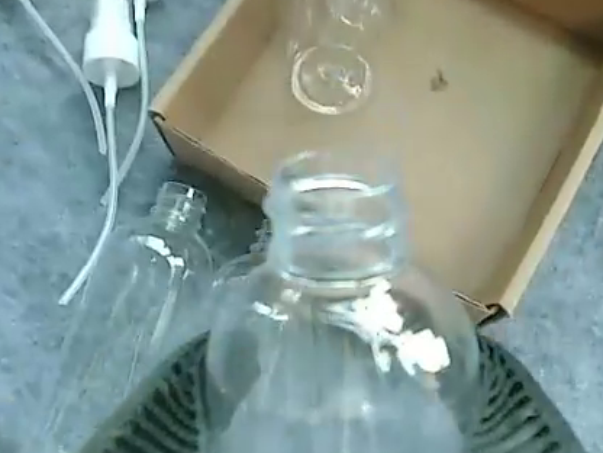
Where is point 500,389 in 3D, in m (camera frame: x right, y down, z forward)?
(0.032, 0.026, 0.103)

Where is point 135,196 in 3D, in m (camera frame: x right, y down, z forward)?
(-0.069, -0.013, 0.283)

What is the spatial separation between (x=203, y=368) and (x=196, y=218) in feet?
0.492

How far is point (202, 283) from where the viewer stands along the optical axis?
26.3cm

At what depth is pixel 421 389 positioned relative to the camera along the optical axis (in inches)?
3.91

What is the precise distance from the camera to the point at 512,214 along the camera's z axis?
10.77 inches

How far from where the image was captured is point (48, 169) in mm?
290

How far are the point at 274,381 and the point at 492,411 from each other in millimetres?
34

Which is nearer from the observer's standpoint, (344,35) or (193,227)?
(193,227)

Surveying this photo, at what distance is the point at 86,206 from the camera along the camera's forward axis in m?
0.284

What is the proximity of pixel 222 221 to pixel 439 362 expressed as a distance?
0.612ft

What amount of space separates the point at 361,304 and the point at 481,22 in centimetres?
24.2

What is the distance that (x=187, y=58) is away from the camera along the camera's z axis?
0.256 m

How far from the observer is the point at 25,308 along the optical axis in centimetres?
27.2

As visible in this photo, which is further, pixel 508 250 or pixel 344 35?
pixel 344 35

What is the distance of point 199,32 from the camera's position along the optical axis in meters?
0.307

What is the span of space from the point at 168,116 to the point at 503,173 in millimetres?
142

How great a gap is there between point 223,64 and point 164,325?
0.108 m

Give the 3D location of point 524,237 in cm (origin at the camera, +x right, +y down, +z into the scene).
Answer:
(8.7, 0.4, 24.9)

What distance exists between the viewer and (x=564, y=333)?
257 millimetres

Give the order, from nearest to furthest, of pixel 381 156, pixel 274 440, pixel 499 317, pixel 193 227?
pixel 274 440 < pixel 499 317 < pixel 193 227 < pixel 381 156

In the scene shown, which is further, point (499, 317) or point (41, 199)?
point (41, 199)

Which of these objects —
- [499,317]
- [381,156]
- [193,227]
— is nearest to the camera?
[499,317]
